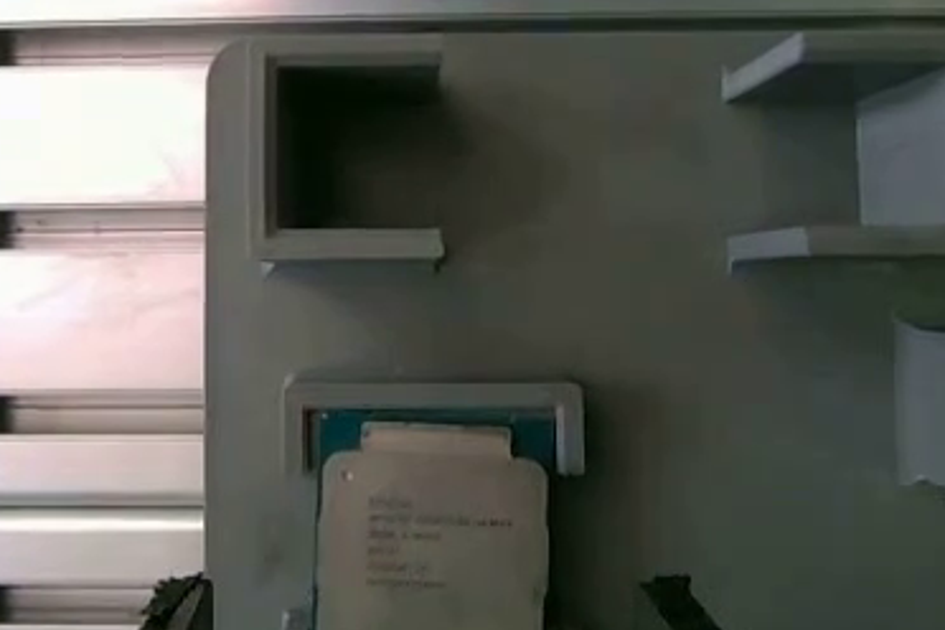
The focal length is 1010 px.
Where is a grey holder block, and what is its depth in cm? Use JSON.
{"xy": [920, 97], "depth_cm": 18.3}
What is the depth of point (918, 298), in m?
0.204
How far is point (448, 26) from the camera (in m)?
0.218
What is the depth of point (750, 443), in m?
0.204
